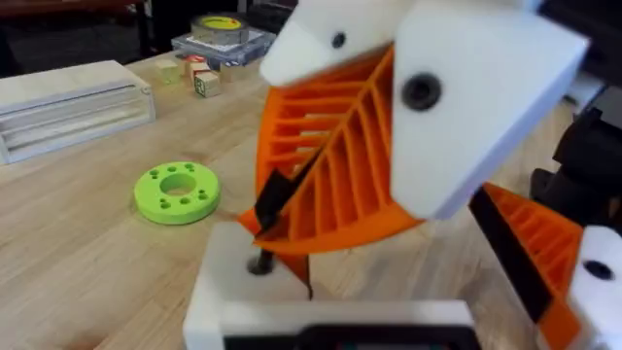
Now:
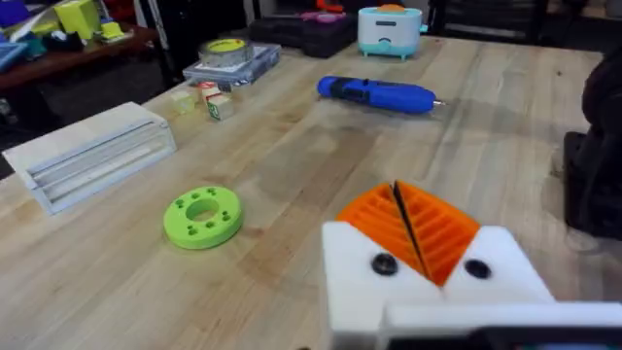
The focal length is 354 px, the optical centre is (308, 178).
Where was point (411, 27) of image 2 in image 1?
hidden
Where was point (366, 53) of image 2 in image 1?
hidden
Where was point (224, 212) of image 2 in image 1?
[201, 191]
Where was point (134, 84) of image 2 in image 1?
[108, 46]
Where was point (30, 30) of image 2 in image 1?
out of view
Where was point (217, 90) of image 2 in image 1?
[206, 67]
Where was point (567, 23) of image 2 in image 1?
hidden
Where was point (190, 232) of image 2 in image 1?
[163, 206]
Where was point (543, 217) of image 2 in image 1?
hidden
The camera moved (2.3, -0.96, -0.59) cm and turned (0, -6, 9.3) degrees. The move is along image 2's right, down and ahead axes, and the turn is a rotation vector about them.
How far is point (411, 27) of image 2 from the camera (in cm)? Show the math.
Match in image 1: hidden, so can't triangulate
Depth by eye ≈ 73.5 cm
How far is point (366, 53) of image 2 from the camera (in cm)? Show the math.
Match in image 1: hidden, so can't triangulate
Depth by eye ≈ 80.6 cm
